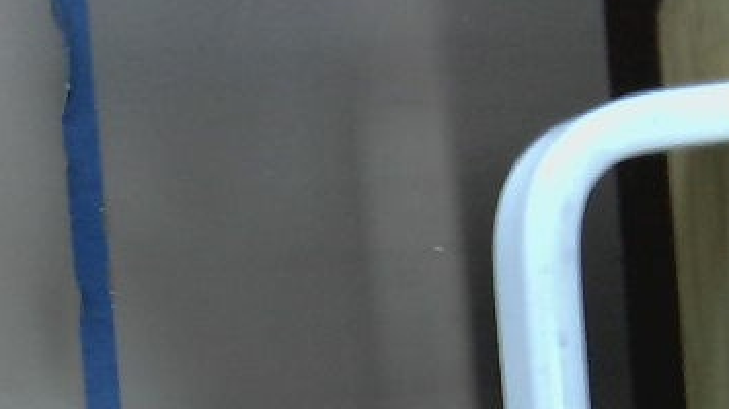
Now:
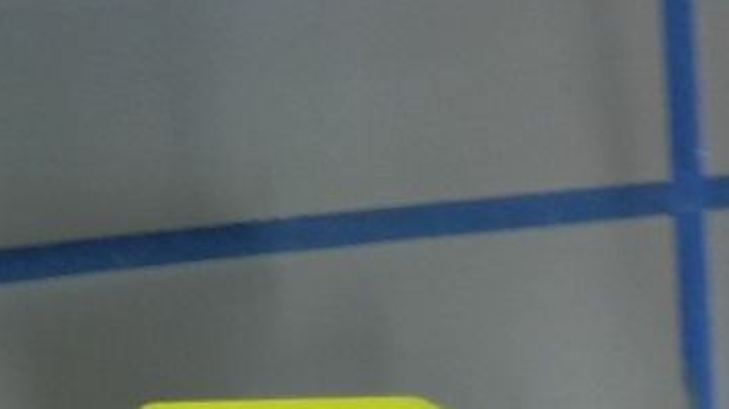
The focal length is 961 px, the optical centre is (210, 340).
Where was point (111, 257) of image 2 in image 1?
out of view
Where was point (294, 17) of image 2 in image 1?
out of view
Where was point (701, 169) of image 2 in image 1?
out of view
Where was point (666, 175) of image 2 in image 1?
out of view
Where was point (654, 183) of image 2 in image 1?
out of view
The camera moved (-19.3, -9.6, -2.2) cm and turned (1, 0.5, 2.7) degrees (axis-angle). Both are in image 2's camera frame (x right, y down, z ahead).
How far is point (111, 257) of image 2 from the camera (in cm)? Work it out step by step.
Match in image 1: out of view, so can't triangulate
Depth by eye ≈ 27.3 cm
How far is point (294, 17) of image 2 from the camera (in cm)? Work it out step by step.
Match in image 1: out of view, so can't triangulate
Depth by eye ≈ 27.3 cm
